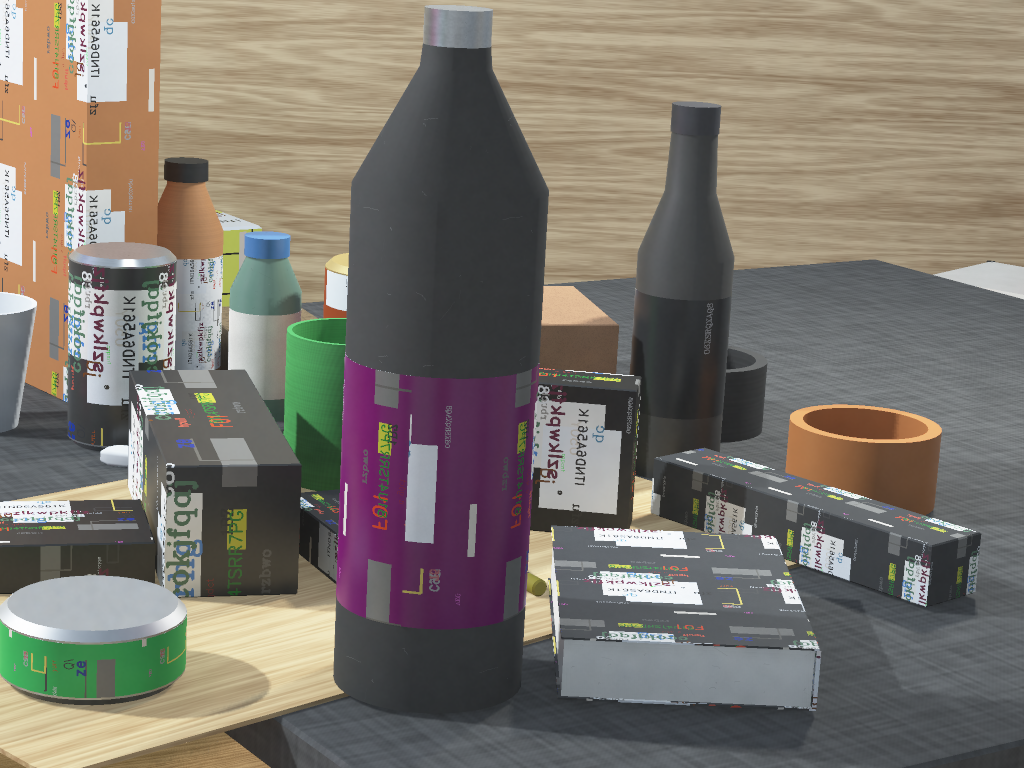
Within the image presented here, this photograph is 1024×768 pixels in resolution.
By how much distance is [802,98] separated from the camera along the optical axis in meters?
3.85

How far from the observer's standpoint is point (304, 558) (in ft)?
4.15

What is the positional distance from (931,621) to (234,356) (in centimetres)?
53.4

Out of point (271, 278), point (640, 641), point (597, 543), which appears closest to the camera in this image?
point (640, 641)

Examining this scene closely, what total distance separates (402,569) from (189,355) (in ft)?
1.96

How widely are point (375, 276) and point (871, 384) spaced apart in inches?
31.42

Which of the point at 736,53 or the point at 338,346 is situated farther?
the point at 736,53

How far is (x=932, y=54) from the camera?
3852 millimetres

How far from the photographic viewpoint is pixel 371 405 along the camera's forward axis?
1036 mm

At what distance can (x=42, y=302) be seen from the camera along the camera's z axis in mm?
1584

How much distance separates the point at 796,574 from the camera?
129.2 centimetres

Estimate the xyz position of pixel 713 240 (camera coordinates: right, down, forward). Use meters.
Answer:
(0.123, -0.088, 1.436)

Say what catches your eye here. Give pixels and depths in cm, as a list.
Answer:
- box (819, 525): 128.7 cm

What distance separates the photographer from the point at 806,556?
4.255ft

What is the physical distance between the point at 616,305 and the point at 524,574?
927 mm

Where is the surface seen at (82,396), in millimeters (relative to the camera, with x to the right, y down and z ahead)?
(-265, 8, 1453)

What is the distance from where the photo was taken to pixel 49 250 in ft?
5.14

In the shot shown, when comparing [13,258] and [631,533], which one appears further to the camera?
[13,258]
